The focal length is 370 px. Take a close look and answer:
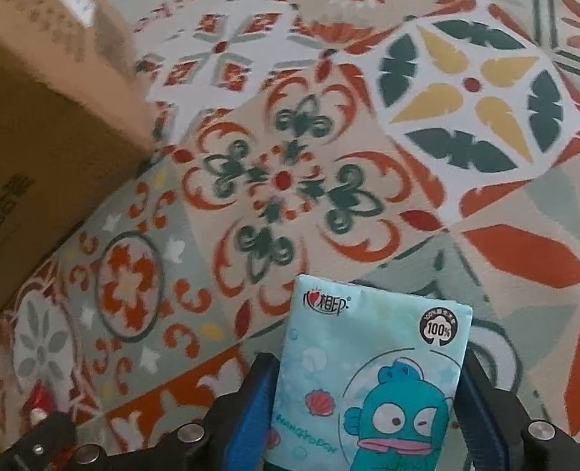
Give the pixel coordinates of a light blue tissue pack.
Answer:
(375, 390)

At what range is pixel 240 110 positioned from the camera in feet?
0.57

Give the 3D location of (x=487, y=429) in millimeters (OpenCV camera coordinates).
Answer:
(43, 44, 68)

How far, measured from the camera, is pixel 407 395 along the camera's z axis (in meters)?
0.09

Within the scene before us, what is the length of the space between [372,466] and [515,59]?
0.17 m

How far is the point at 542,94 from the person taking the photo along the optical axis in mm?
128

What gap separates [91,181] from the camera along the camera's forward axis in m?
0.17

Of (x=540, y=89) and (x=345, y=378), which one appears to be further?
(x=540, y=89)

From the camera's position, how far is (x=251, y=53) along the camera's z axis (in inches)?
7.19

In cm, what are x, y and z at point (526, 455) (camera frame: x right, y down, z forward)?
(4.8, 4.7, 5.7)

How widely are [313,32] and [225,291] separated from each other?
0.439 ft

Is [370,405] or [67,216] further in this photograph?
[67,216]

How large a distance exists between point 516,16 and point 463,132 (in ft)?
0.27

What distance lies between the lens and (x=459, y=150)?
135 mm

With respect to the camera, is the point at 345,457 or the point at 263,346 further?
the point at 263,346

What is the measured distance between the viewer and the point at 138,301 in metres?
0.17

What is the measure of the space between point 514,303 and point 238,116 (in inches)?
5.71

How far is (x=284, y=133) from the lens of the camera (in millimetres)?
162
